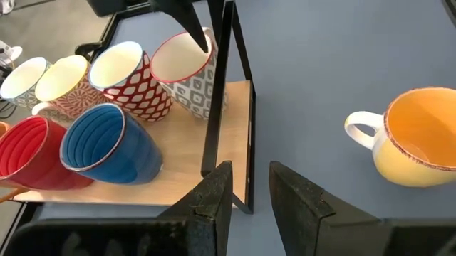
- axial distance tip to the yellow-orange mug at (420, 139): 16 cm
- fingertip advance needed to reach the grey-patterned white mug at (187, 74): 18 cm
- the yellow-orange mug at (420, 139) lateral displacement from the gripper axis: Right 22 cm
- sideways alignment to the grey-patterned white mug at (187, 74): Left 6 cm
- the wooden tray at (235, 135) forward offset from fingertips along the tool axis: 21 cm
